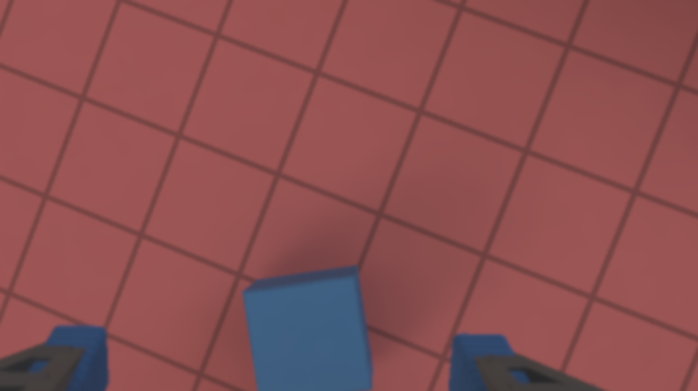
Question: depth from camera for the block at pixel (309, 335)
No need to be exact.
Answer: about 16 cm

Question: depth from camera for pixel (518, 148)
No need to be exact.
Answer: about 17 cm

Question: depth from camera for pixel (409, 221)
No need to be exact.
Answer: about 18 cm

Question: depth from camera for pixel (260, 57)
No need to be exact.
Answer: about 18 cm

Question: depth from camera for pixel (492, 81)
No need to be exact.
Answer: about 17 cm

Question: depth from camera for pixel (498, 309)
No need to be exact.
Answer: about 18 cm

